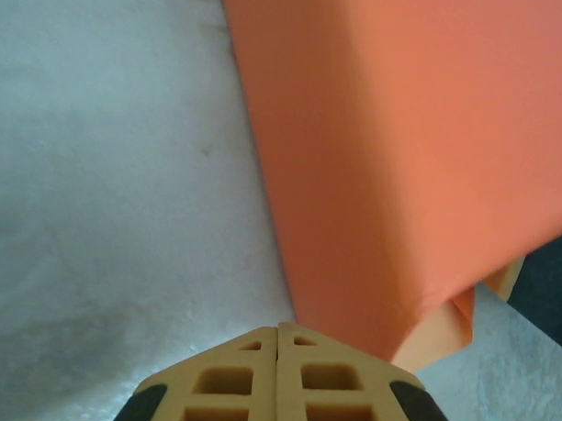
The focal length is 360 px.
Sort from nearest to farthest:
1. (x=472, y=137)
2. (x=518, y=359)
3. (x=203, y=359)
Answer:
(x=203, y=359), (x=472, y=137), (x=518, y=359)

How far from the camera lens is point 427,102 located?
0.097 metres

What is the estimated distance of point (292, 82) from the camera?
11.5 centimetres

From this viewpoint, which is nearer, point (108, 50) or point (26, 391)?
point (26, 391)

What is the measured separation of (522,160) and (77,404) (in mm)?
159

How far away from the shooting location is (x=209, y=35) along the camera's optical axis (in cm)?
14.7

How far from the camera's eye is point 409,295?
0.297 feet

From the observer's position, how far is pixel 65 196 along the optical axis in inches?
4.60

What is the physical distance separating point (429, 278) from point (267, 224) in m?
0.075

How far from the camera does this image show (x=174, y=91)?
0.138 metres

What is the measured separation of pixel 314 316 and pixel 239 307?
0.030m

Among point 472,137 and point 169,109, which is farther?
point 169,109

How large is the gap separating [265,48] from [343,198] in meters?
0.062

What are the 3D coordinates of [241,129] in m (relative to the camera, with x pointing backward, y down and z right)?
(-0.149, -0.034, -0.017)

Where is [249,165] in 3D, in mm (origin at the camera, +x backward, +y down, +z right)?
(-150, -19, -13)

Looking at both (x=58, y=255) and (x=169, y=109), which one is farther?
(x=169, y=109)

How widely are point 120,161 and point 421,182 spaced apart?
0.100 meters

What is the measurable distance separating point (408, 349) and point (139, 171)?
5.89 inches

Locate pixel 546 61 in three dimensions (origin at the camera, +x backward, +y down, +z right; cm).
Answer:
(-11.9, -4.9, 8.8)

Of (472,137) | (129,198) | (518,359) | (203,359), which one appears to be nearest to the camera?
(203,359)

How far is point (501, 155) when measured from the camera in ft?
0.348

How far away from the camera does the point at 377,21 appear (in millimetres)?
94

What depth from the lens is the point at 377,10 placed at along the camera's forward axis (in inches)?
3.71
